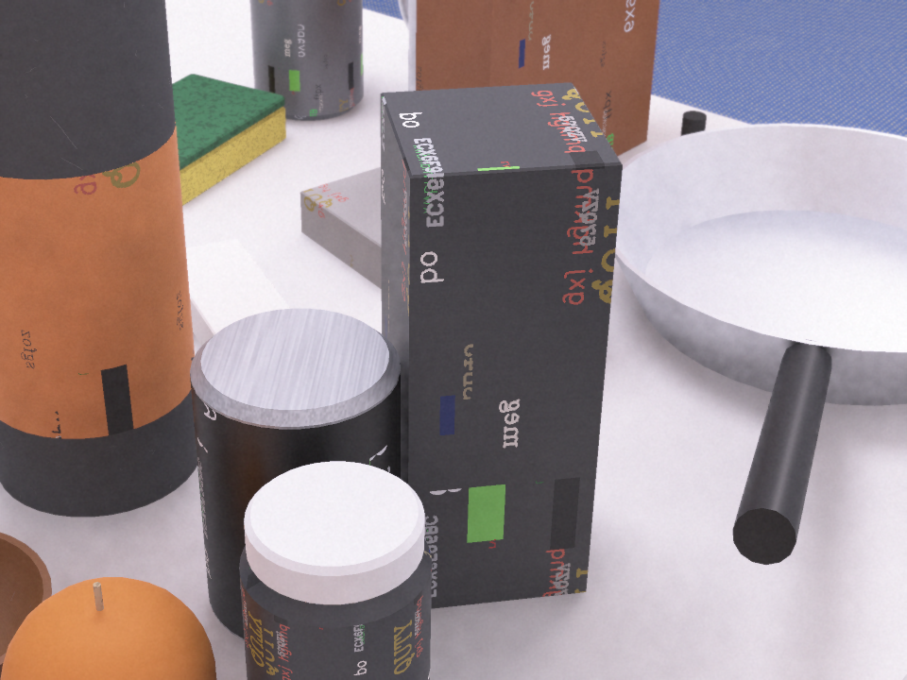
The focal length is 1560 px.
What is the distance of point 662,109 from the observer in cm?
100.8

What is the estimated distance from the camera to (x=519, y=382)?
551 millimetres

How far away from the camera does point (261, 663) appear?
48.7 cm

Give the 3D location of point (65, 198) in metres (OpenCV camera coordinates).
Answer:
(-0.141, -0.051, 0.567)

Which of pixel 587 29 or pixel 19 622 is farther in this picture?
pixel 587 29

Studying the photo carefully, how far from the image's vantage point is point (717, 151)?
0.872m

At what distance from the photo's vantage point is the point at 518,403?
1.822 ft

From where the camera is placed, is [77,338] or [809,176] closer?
[77,338]

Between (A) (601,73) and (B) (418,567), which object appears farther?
(A) (601,73)

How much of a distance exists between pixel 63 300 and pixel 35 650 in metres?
0.148

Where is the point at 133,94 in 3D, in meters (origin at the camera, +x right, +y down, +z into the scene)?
(-0.115, -0.089, 0.563)

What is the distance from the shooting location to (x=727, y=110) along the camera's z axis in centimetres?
258.5

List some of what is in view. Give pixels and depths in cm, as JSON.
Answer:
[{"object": "box", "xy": [499, 327], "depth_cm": 53.7}]

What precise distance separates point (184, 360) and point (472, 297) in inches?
6.47

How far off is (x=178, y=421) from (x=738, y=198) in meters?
0.375

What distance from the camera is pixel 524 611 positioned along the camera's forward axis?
601 millimetres

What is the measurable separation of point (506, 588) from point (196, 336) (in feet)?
0.781

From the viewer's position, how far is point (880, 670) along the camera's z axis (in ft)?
1.896
